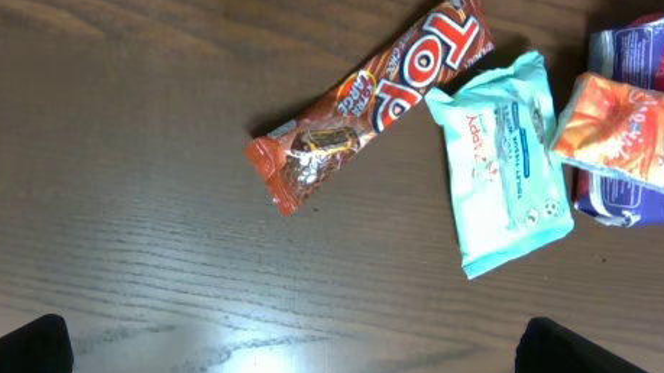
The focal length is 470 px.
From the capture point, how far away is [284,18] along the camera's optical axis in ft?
0.95

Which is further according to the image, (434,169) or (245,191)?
(434,169)

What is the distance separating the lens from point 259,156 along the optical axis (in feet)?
0.92

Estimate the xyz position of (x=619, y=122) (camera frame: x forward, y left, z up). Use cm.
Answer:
(27.0, -15.7, 3.6)

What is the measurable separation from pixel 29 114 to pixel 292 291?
0.660ft

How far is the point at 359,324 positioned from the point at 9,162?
0.25m

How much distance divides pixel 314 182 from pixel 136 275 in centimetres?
13.1

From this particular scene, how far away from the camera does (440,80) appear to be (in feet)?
0.95

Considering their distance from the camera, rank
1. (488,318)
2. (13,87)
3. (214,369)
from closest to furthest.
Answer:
(13,87), (214,369), (488,318)

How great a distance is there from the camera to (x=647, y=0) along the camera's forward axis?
0.33m

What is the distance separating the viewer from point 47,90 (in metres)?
0.27

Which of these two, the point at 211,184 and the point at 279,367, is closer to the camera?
the point at 211,184

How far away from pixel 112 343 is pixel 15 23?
210 mm

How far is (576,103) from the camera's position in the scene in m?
0.28

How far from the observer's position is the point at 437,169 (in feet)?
1.06

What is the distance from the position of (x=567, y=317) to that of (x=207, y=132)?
0.955 ft

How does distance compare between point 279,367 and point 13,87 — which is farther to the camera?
point 279,367

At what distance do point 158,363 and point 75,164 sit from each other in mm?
144

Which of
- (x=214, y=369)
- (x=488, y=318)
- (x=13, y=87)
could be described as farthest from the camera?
(x=488, y=318)

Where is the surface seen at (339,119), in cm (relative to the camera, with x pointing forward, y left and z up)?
(28.7, -0.4, 4.1)

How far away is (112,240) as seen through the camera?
292 millimetres

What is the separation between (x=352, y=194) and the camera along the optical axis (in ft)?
1.04

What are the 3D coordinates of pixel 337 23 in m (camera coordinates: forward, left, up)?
(0.297, -0.003, 0.103)
